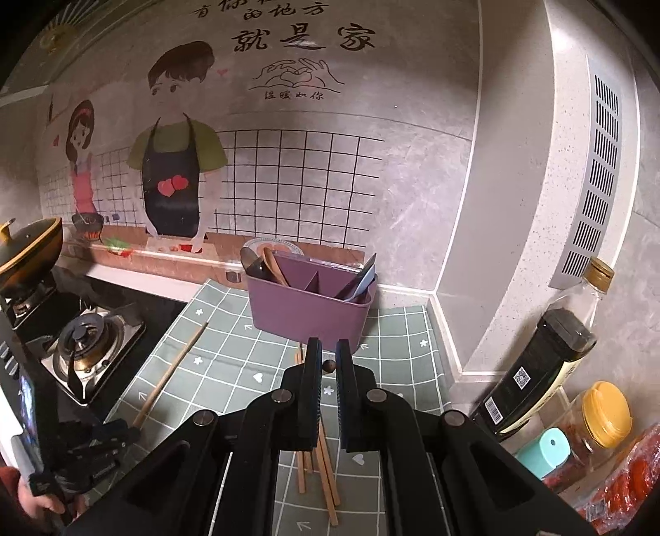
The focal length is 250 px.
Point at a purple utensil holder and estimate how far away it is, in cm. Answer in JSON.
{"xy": [294, 313], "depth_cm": 36.5}
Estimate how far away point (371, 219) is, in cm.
40.5
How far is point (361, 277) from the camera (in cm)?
37.5
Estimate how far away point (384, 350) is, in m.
0.393
